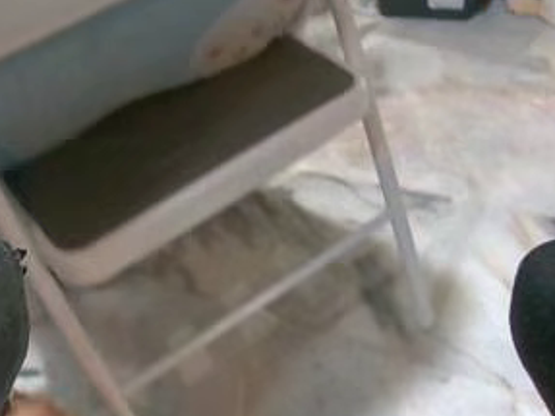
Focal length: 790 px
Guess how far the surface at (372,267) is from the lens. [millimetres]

1149

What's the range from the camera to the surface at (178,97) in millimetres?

839

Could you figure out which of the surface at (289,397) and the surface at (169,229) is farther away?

surface at (289,397)

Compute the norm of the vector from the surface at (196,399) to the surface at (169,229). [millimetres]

358

